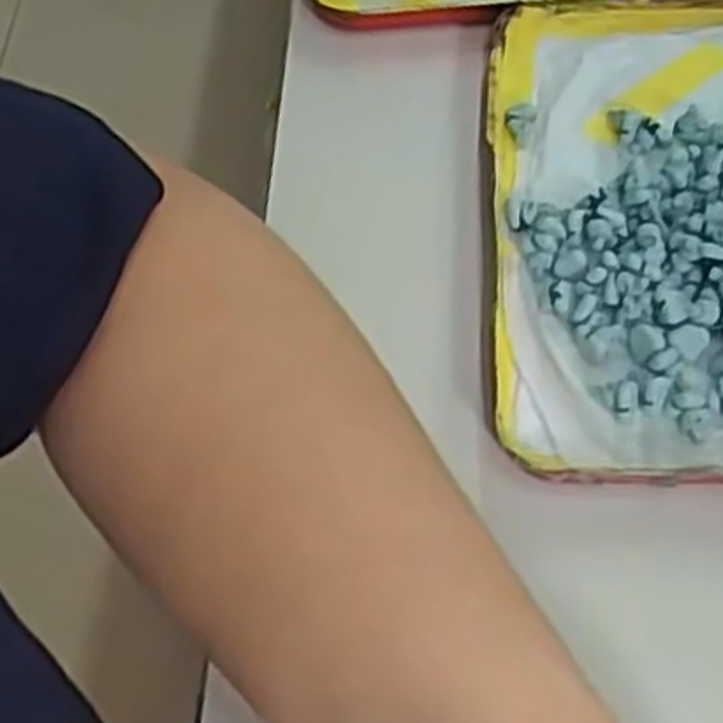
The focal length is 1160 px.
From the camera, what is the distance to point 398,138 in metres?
0.549

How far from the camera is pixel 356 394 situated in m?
0.295

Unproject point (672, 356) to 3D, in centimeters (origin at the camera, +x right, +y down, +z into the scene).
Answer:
(9.6, -0.2, 35.2)

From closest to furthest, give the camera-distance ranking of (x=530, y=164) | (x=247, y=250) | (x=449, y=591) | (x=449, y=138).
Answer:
(x=449, y=591) < (x=247, y=250) < (x=530, y=164) < (x=449, y=138)

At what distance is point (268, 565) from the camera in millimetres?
271

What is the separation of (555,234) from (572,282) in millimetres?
19

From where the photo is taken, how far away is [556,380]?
357 millimetres

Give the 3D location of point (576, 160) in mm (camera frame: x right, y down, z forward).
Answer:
(76, -71, 403)

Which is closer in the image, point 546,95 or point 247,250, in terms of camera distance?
point 247,250

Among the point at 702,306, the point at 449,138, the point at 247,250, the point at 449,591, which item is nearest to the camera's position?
the point at 449,591

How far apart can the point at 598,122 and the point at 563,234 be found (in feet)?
0.195

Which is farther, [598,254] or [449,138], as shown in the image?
[449,138]

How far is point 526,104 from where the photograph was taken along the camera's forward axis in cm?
41.3

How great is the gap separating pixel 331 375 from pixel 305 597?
2.25 inches

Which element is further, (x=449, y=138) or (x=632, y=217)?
(x=449, y=138)

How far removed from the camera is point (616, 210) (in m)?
0.380

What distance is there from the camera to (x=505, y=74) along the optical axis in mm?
416

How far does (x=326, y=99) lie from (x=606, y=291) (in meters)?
0.225

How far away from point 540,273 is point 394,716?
17.2 centimetres

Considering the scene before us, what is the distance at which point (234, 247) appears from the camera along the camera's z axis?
0.319 metres

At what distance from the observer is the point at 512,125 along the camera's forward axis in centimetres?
40.9

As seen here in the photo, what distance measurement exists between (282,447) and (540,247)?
14.0cm

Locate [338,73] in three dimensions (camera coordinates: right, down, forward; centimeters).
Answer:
(-1.0, -12.5, 49.5)
